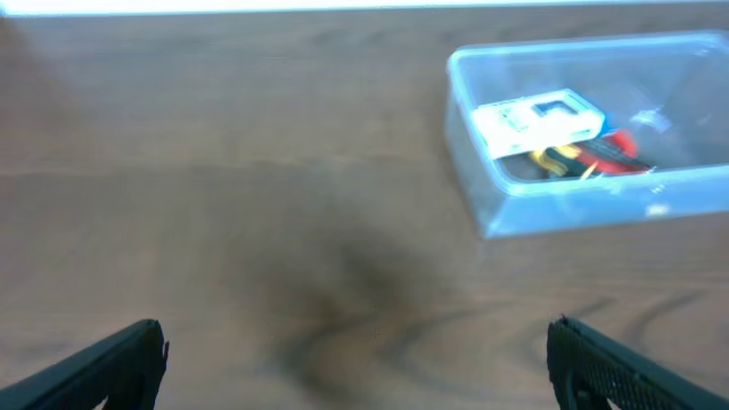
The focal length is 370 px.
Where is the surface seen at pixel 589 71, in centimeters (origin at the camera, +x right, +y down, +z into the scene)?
(25.7, -15.6, 42.4)

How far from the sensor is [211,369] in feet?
0.980

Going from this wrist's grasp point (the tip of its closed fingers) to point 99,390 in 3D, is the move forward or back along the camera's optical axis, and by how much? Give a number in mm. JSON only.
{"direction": "back", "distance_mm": 26}

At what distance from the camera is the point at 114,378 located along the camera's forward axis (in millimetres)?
74

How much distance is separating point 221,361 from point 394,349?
143 mm

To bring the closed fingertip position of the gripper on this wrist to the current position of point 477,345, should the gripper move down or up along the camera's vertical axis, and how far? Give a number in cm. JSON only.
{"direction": "down", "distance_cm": 8.4}

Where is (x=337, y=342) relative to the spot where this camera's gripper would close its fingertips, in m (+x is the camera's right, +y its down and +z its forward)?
(-0.024, 0.081, 0.216)

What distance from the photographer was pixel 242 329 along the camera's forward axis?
12.47 inches

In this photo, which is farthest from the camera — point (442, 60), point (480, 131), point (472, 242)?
point (442, 60)

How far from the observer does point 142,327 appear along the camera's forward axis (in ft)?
0.277

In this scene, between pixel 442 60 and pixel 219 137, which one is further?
pixel 442 60

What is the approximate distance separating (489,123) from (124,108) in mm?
457

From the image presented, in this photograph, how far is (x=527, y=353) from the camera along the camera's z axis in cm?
30.7

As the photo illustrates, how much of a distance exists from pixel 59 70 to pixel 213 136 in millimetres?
287

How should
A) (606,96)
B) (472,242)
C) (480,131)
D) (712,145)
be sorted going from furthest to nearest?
(606,96) > (712,145) > (472,242) > (480,131)

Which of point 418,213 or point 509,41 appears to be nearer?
point 418,213

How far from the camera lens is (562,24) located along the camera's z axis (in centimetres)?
60.1

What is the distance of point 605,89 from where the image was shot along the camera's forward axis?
0.450 m

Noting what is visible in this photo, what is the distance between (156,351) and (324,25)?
0.600m

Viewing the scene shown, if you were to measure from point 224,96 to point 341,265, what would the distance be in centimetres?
29.8

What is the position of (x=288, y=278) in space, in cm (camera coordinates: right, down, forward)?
(-7.3, 6.8, 34.5)

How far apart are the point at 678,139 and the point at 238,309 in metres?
0.532

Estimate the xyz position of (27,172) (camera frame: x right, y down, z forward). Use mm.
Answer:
(-385, -38, 415)

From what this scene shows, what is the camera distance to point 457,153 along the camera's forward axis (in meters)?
0.404

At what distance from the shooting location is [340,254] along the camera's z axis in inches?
14.15

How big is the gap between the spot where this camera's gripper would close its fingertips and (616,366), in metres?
0.055
